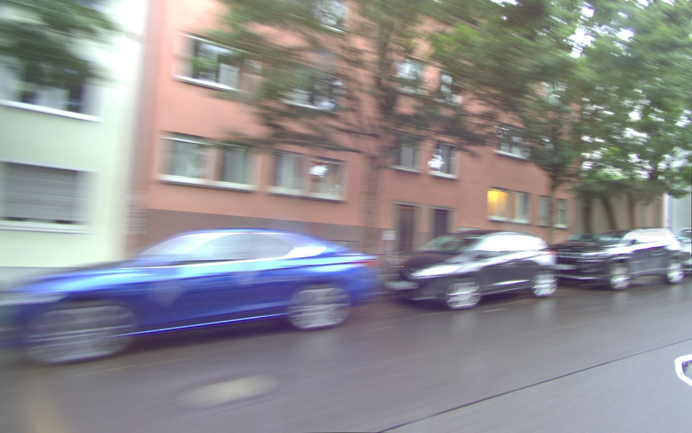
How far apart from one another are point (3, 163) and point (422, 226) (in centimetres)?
1269

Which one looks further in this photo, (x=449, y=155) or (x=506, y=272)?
(x=449, y=155)

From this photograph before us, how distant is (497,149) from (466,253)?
11.1m

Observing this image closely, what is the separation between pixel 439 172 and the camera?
1466 cm

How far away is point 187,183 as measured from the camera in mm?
10409

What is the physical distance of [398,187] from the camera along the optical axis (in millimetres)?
13679

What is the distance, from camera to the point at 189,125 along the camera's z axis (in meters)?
10.5

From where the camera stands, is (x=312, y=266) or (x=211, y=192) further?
(x=211, y=192)

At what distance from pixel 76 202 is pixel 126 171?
55.8 inches

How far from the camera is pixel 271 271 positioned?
4.85 m

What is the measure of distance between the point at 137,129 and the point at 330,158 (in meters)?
5.90

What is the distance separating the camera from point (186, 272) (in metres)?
4.37

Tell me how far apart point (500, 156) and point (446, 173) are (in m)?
3.16

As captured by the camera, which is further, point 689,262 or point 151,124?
point 689,262

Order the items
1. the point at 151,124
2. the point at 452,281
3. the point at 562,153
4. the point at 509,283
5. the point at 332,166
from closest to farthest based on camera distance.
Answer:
the point at 452,281
the point at 509,283
the point at 151,124
the point at 562,153
the point at 332,166

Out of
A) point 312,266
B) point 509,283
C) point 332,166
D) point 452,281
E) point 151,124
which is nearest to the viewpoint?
point 312,266

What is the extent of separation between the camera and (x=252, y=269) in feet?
15.8

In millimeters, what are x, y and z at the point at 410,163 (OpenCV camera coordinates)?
(2576, -2199, 14703)

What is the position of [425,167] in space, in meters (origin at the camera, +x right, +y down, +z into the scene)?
(3.07, -1.99, 14.22)

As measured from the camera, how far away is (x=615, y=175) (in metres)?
18.3

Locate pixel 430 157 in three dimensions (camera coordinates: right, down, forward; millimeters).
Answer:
(3314, -2383, 14404)

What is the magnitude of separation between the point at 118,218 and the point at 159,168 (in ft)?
5.55

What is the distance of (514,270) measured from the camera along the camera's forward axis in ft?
24.0
